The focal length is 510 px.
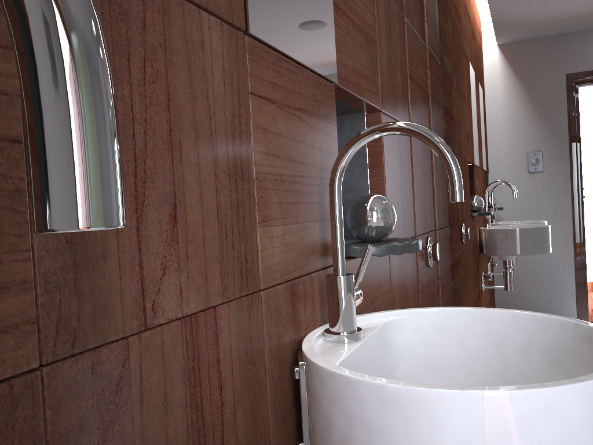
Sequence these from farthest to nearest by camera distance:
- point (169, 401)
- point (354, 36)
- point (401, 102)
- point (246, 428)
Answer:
point (401, 102) → point (354, 36) → point (246, 428) → point (169, 401)

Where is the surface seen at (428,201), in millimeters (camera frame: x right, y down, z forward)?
(436, -68, 1691)

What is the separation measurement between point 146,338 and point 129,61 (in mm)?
240

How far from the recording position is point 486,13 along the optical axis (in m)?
1.96

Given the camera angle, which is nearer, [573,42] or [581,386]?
[581,386]

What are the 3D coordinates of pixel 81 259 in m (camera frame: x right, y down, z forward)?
(-0.16, 0.03, 0.39)

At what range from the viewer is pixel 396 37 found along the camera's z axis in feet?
4.56

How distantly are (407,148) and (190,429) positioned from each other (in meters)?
1.12

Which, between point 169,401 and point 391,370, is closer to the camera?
point 169,401

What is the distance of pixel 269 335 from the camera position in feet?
2.14

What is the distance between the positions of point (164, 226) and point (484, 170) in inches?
68.9

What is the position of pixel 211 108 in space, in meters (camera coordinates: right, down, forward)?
(-0.09, -0.12, 0.55)

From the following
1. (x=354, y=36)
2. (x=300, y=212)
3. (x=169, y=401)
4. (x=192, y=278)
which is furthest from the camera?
(x=354, y=36)

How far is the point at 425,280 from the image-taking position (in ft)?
5.21

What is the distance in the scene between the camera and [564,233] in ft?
6.19

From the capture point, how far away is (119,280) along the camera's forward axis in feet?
1.38

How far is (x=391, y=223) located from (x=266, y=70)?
0.46 metres

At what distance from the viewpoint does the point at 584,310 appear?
187cm

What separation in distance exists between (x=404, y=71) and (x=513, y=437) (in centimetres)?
116

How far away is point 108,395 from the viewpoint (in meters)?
0.40

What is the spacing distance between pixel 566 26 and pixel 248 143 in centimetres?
172

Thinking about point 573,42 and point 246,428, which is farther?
point 573,42

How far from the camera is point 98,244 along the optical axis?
1.32 feet
